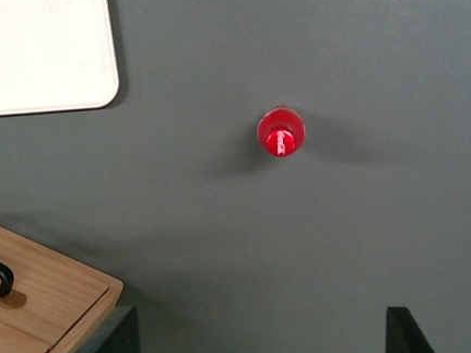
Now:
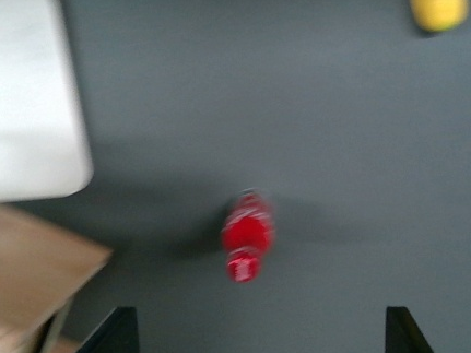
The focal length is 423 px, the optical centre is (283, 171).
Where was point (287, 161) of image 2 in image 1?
[318, 75]
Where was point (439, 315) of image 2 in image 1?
out of view
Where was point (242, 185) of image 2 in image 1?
[272, 100]
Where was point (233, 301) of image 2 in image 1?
[260, 223]
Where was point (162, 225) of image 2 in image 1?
[190, 142]
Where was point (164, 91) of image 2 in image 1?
[196, 1]
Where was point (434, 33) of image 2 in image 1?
out of view
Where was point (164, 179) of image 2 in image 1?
[194, 93]
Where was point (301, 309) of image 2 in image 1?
[329, 234]
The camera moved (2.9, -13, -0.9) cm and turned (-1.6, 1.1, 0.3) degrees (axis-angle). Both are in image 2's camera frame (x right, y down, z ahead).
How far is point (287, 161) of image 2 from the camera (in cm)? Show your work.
In image 1: (318, 75)
Lens distortion: small
Corrected for the turn = (318, 75) rotated by (1.6, -1.1, -0.3) degrees = (310, 62)
Parallax in y = 62 − 161 = -99 px
Pixels from centre = 62 − 171 = -109 px
Depth = (focal length × move down − pixels from centre × move ahead) / parallax = (423 × (-13) − (-109) × (-0.9)) / (-99) = (-5499 − 98.1) / (-99) = -5597.1 / (-99) = 56.5 cm
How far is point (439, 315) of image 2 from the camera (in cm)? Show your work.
In image 1: out of view, so can't triangulate
Depth by eye ≈ 62.6 cm
